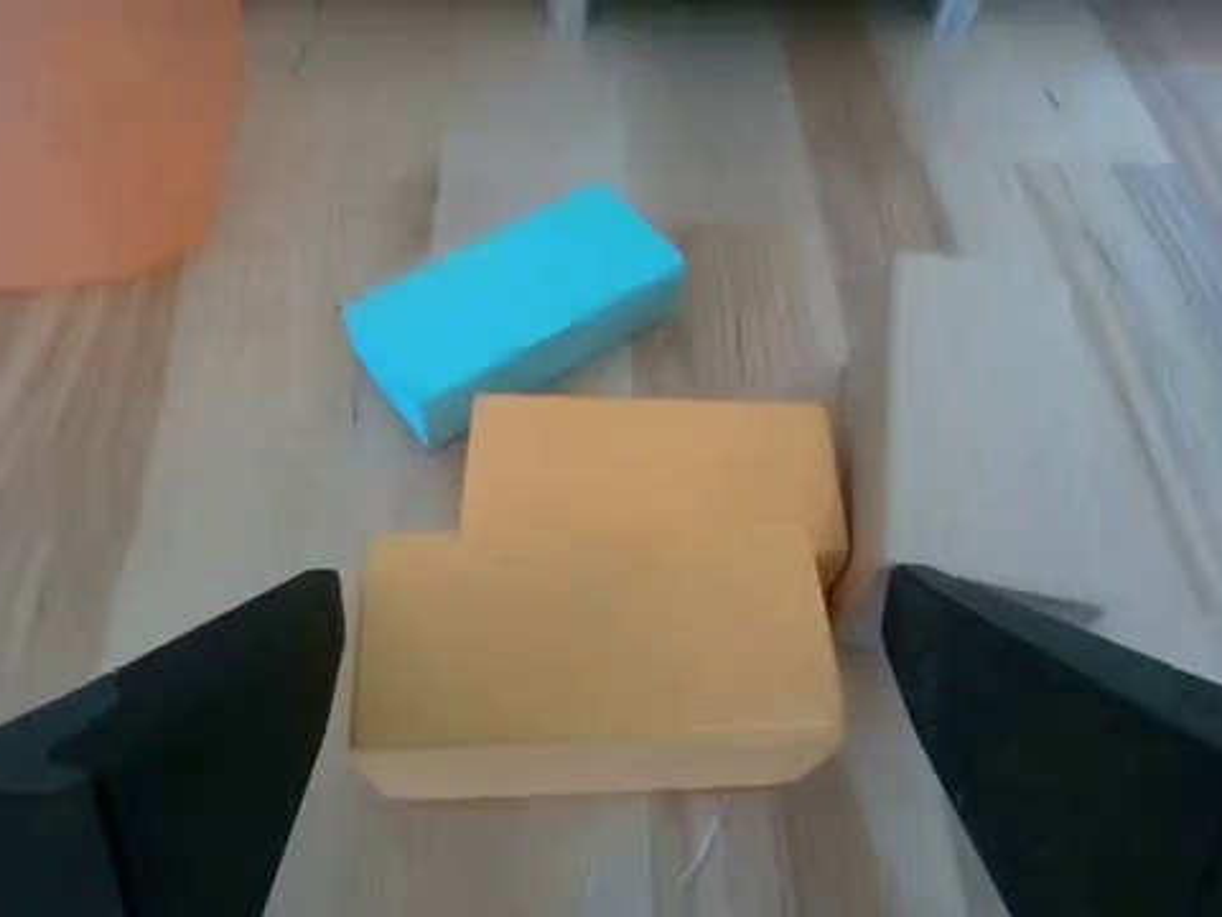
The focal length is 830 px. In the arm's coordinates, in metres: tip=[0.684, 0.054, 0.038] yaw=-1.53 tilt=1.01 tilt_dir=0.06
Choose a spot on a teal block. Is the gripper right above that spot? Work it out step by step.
Teal block: pixel (510, 301)
Spot straight below the gripper: (616, 608)
Gap right in the image ≈ -0.015 m
Gap up in the image ≈ 0.069 m
Image right, in the arm's axes = (cos(yaw), sin(yaw)) = (cos(-1.53), sin(-1.53)) = (0.041, -0.999)
Image up, in the arm's axes = (-sin(yaw), cos(yaw)) = (0.999, 0.041)
Move = gap right · image right + gap up · image up = -0.015 · (0.041, -0.999) + 0.069 · (0.999, 0.041) = (0.068, 0.018) m
Goal = tip + move = (0.684, 0.054) + (0.068, 0.018) = (0.752, 0.072) m
Length of the move = √(0.068² + 0.018²) = 0.070 m
Lined up (within 0.02 m)? 0.070 ≥ 0.02, so no
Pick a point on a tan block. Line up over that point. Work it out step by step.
Tan block: pixel (989, 419)
Spot straight below the gripper: (616, 608)
Gap right in the image ≈ 0.058 m
Gap up in the image ≈ 0.029 m
Image right, in the arm's axes = (cos(yaw), sin(yaw)) = (cos(-1.53), sin(-1.53)) = (0.041, -0.999)
Image up, in the arm's axes = (-sin(yaw), cos(yaw)) = (0.999, 0.041)
Move = gap right · image right + gap up · image up = 0.058 · (0.041, -0.999) + 0.029 · (0.999, 0.041) = (0.031, -0.057) m
Goal = tip + move = (0.684, 0.054) + (0.031, -0.057) = (0.715, -0.003) m
Length of the move = √(0.031² + (-0.057)²) = 0.065 m
Already lined up (within 0.02 m)? 0.065 ≥ 0.02, so no
